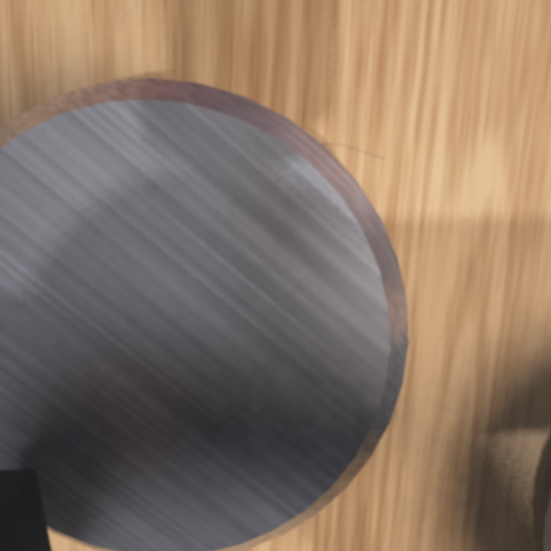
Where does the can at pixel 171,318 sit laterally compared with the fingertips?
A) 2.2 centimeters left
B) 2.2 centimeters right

A)

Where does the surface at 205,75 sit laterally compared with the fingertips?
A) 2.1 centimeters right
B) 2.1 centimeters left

B)

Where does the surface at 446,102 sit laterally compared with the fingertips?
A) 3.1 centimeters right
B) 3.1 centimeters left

A)

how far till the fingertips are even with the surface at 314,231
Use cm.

1.0 centimeters

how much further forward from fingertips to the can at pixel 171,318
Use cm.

0.8 centimeters

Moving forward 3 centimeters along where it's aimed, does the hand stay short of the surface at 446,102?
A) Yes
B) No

A)

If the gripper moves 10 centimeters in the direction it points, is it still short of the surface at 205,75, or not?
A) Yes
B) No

B)

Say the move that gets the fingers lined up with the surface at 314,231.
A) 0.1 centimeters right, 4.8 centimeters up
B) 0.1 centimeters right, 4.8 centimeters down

A)

